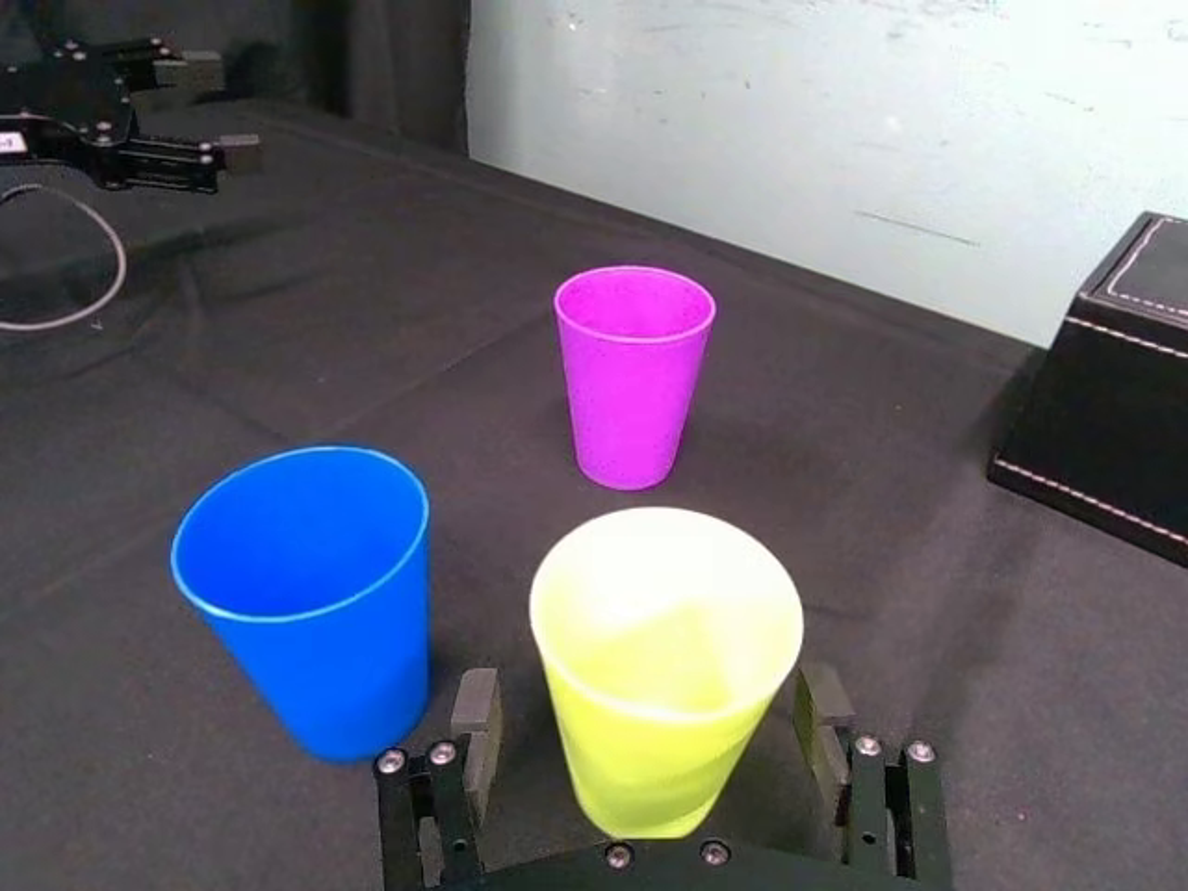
The blue cup at pixel (307,594) or the purple cup at pixel (635,370), which one's closer?
blue cup

